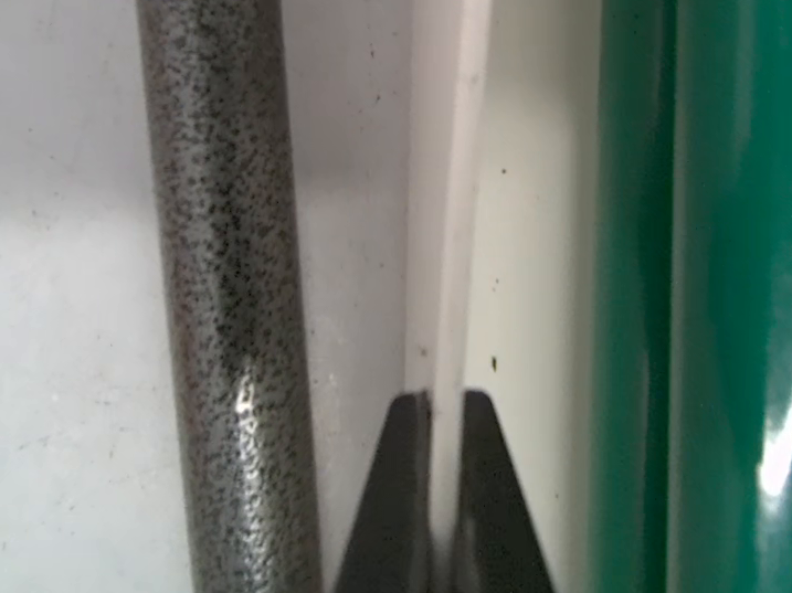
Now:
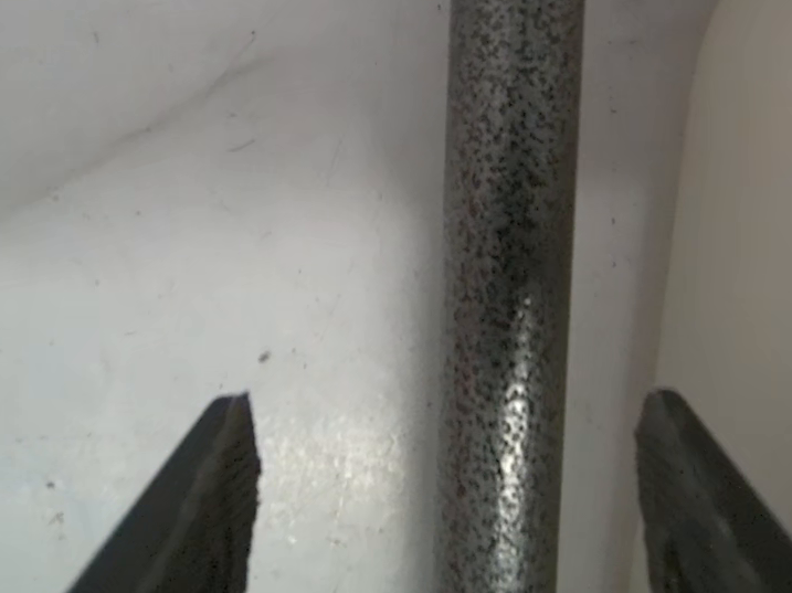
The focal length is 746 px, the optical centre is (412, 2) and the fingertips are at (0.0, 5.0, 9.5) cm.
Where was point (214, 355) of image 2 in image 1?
out of view
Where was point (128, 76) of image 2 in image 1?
out of view
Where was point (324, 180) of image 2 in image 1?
[45, 32]
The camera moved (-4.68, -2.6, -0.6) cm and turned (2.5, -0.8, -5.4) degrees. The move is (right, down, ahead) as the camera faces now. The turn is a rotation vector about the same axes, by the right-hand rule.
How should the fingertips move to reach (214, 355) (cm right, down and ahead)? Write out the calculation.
Same point in image 1: out of view, so can't triangulate
Estimated depth ≈ 13.5 cm
Right of the camera ≈ -3.6 cm
Down from the camera ≈ 6.0 cm
Offset = (right, down, depth) - fingertips = (-3.6, 6.0, 13.5) - (0.0, 5.0, 9.5) = (-3.6, 1.0, 4.0) cm
Between the fingers? no
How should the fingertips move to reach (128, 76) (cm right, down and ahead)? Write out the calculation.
Same point in image 1: out of view, so can't triangulate
Estimated depth ≈ 12.9 cm
Right of the camera = (x - centre x) · depth / focal length = (128 - 412) · 12.9 / 746 = -4.9 cm
Down from the camera = (y - centre y) · depth / focal length = (76 - 2) · 12.9 / 746 = 1.3 cm
Offset = (right, down, depth) - fingertips = (-4.9, 1.3, 12.9) - (0.0, 5.0, 9.5) = (-4.9, -3.7, 3.4) cm
Between the fingers? no
